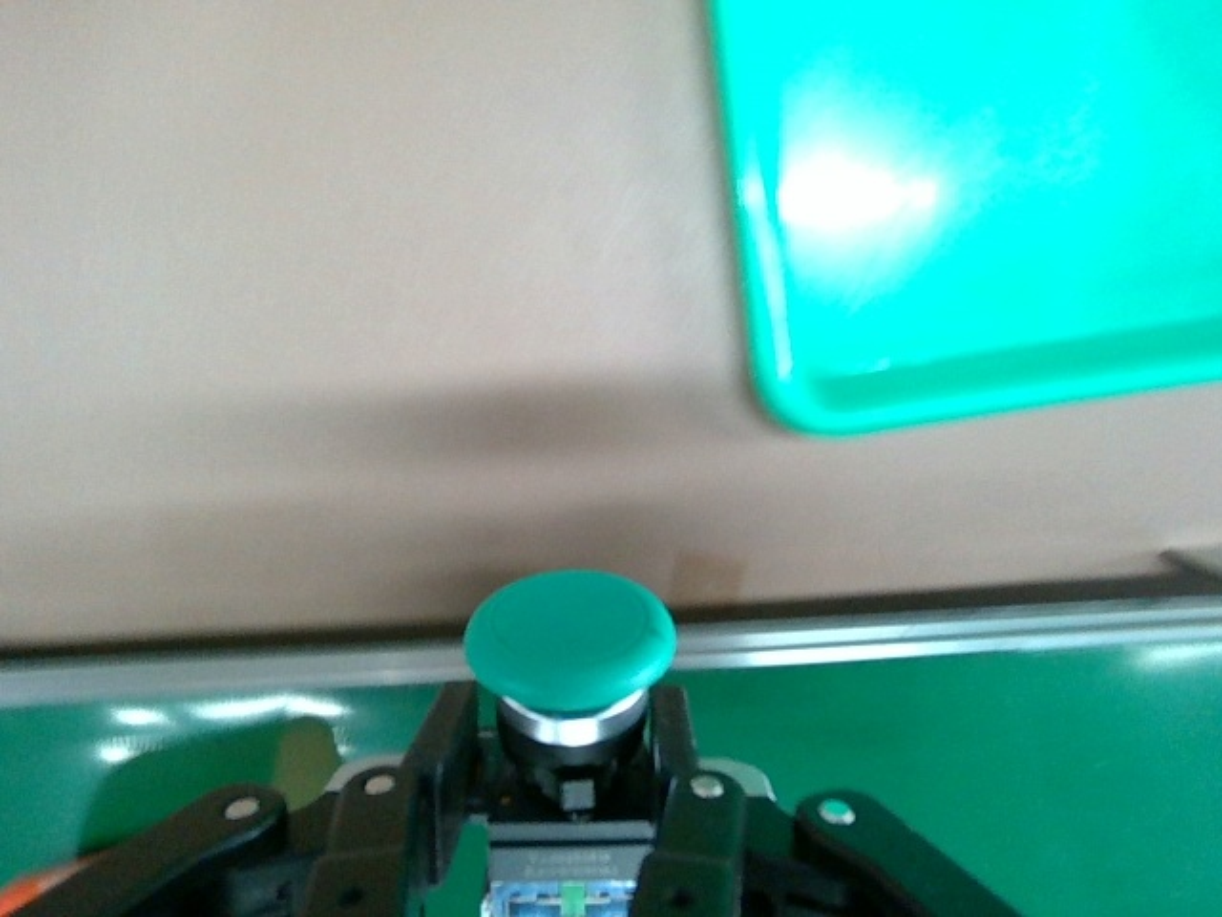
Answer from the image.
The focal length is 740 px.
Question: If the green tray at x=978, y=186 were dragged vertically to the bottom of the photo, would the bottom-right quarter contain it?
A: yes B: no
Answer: A

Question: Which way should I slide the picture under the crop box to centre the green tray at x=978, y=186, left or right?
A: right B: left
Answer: B

